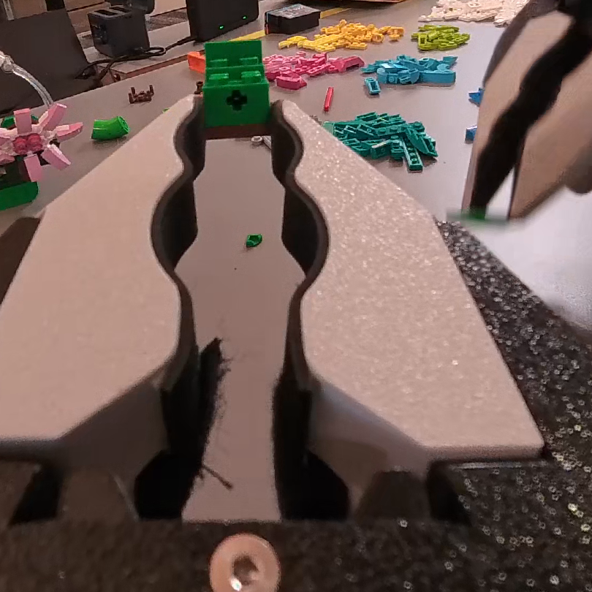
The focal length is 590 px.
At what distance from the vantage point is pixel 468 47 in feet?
1.792

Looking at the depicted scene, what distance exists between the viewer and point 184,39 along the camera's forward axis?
682 millimetres

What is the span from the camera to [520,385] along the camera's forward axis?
0.077 metres

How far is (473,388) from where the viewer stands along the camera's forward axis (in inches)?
2.99

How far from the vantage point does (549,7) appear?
23.6 centimetres

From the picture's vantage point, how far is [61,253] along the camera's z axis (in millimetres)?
86

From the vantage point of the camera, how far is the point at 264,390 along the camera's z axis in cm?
22.4

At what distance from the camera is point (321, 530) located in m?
0.059

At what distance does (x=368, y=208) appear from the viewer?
9.9 cm
